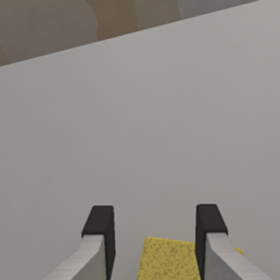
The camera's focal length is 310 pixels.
If I'm looking through this camera, how far away is the spot at (253, 139)? [metres] Around 0.303m
What's the z-distance of the spot at (180, 103) from the camera? [metres] Around 0.347m
Distance of the spot at (225, 159) from the lens? [metres] Around 0.292m
Depth reading at the spot at (254, 85)? [metres] Around 0.352m
